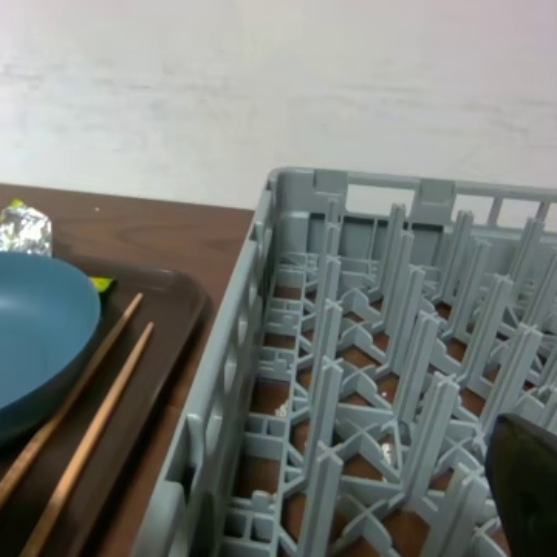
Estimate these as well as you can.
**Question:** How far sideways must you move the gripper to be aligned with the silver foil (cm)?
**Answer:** left 20 centimetres

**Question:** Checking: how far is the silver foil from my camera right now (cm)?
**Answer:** 47 centimetres

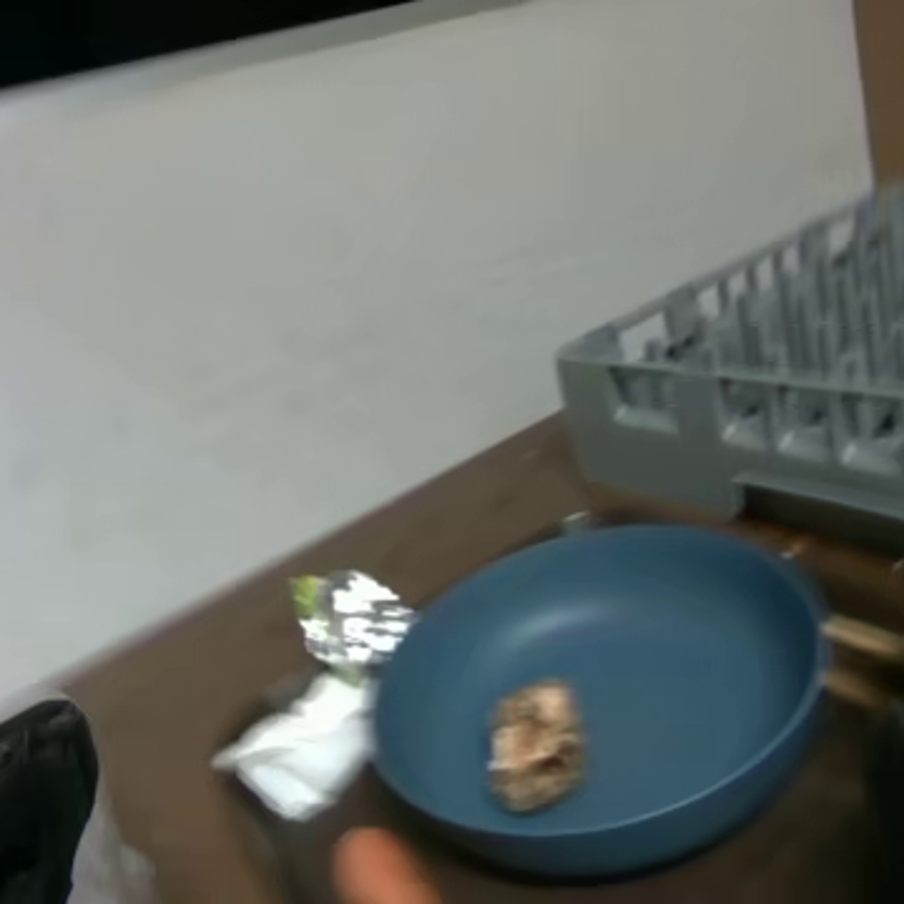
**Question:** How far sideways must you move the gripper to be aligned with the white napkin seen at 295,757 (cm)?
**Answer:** left 9 centimetres

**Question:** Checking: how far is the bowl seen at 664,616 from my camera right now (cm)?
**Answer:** 42 centimetres

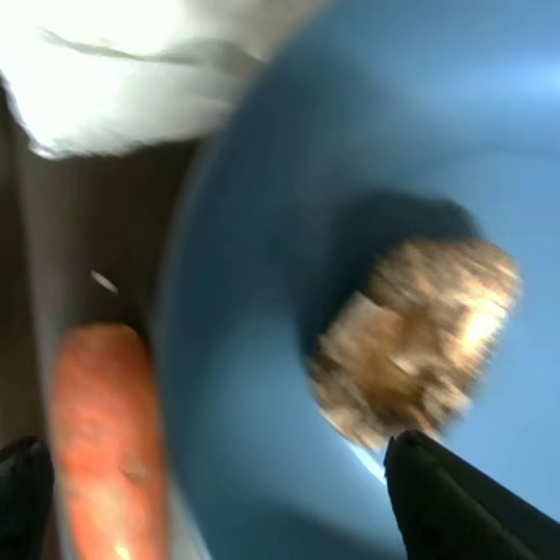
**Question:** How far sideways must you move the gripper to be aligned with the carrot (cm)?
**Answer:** left 3 centimetres

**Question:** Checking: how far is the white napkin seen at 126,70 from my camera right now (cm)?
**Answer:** 15 centimetres

